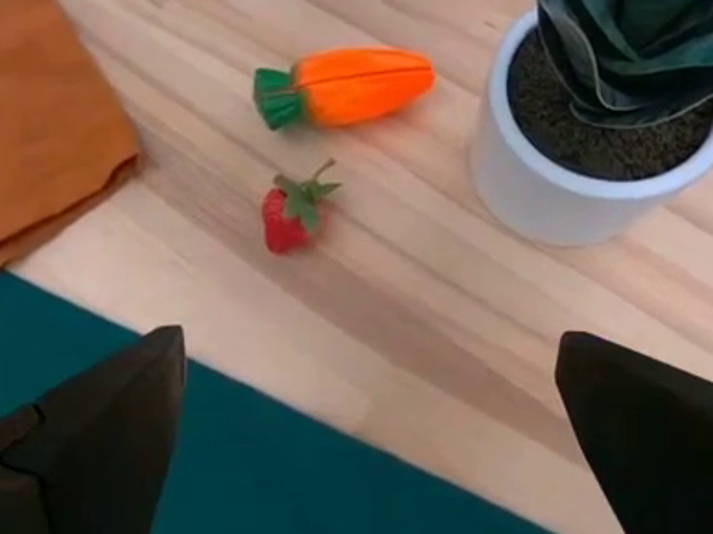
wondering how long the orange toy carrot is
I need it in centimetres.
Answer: 9.1 cm.
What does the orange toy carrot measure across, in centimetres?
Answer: 3.7 cm.
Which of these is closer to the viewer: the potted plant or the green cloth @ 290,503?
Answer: The potted plant.
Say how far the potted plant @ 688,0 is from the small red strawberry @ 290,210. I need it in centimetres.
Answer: 17.4 cm.
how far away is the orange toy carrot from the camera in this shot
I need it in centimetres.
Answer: 30.0 cm.
